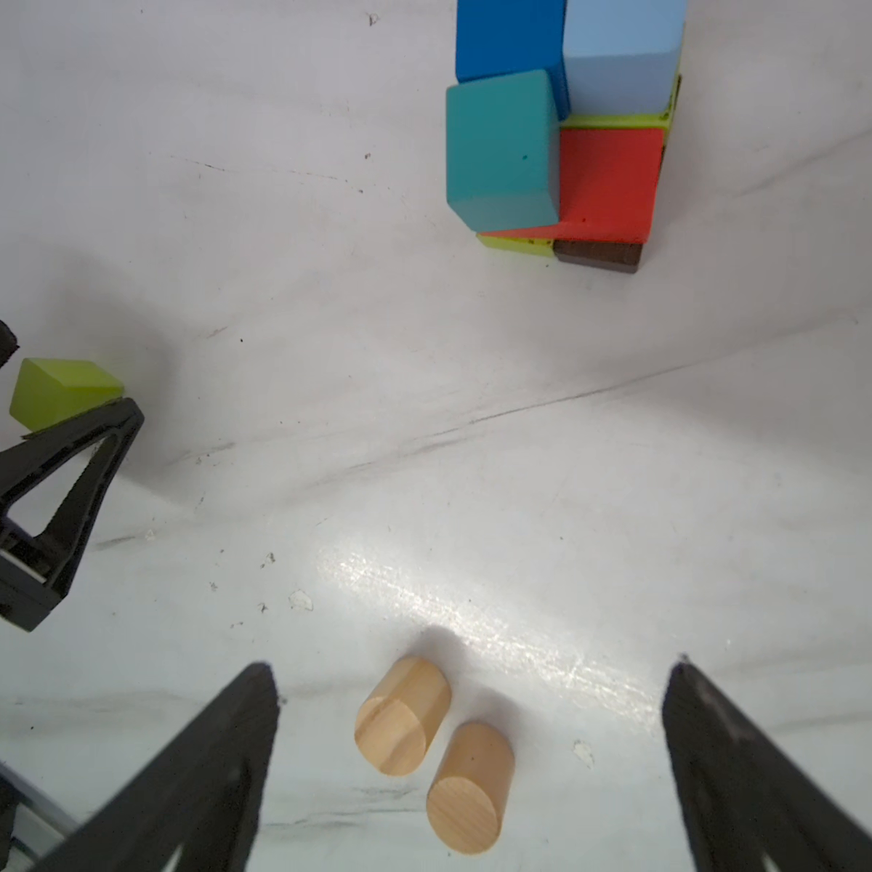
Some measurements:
> Taking the gripper as zero, is the red block at (612, 161)'s sideways error toward the camera's right or left?
right
> Turn the image a quarter turn counterclockwise. Which of the yellow-green block at (59, 389) or the dark blue block at (506, 31) would then be further left?
the dark blue block
> If the yellow-green block at (59, 389) got shoved toward the light blue cube at (622, 43), would it move to the right from the camera's view?
yes
> With x increasing rightward, is the step dx from the image centre to the light blue cube at (622, 43) positive?
yes
> Sweeping across the picture rightward, which of the yellow-green block at (59, 389) or the dark blue block at (506, 31) gets touched first?
the yellow-green block
